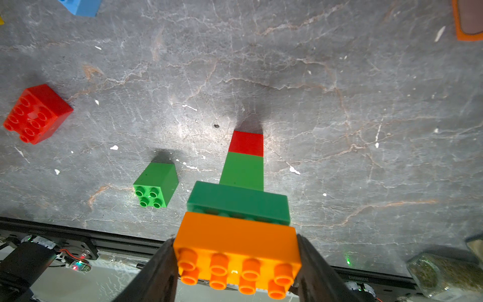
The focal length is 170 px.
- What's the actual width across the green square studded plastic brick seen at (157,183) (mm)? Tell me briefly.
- About 48 mm, judging by the image.
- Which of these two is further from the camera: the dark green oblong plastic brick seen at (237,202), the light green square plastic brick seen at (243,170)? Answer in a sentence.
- The light green square plastic brick is further.
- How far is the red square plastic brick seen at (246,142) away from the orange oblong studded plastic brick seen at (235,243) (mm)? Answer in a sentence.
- It's about 95 mm.
